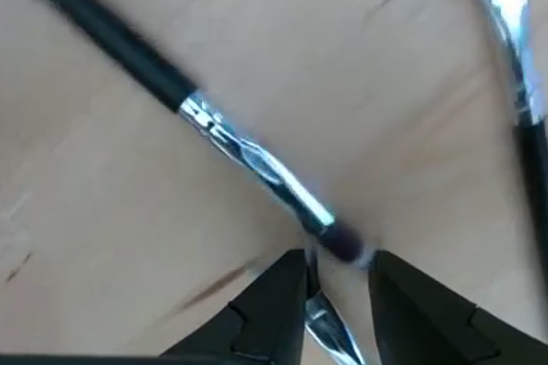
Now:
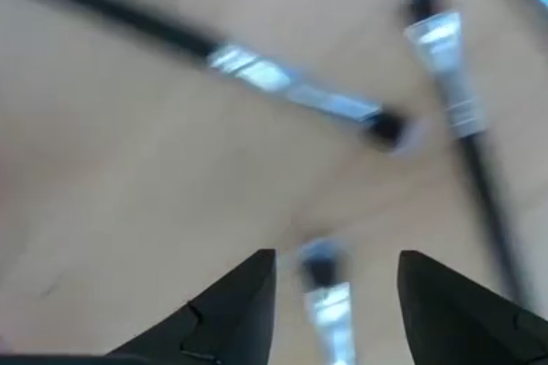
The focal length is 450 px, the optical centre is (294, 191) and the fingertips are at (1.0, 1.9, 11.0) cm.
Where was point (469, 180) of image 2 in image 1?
[521, 175]
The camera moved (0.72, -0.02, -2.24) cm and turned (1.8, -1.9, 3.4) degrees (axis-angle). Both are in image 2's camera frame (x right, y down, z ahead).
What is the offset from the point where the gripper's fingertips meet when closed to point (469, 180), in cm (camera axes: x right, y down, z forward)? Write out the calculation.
Match in image 1: (521, 175)
Lens distortion: small
With the camera's turn undone = (521, 175) rotated by (-1.8, 1.9, -3.4) degrees = (539, 175)
Parallax in x = 539 - 469 = 70 px
Pixels from centre = 539 - 294 = 245 px
Depth = (focal length × move right - pixels from centre × move ahead) / parallax = (450 × 0.72 - 245 × (-2.24)) / 70 = (324 - (-548.8)) / 70 = 872.8 / 70 = 12.5 cm
Right of the camera = (x - centre x) × depth / focal length = (469 - 294) × 12.5 / 450 = 4.9 cm
Down from the camera = (y - centre y) × depth / focal length = (180 - 191) × 12.5 / 450 = -0.3 cm
Offset = (right, down, depth) - fingertips = (4.9, -0.3, 12.5) - (1.0, 1.9, 11.0) = (3.9, -2.2, 1.5) cm
Is that point where the fingertips would close? no
